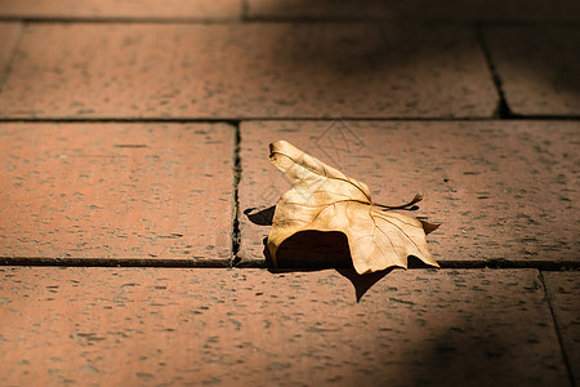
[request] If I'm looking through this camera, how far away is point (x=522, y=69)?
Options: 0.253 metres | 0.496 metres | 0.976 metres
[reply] 0.496 metres
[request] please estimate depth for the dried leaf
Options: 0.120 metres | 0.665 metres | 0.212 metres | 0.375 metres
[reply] 0.375 metres
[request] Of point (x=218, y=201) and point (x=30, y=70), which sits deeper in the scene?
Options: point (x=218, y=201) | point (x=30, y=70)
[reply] point (x=30, y=70)
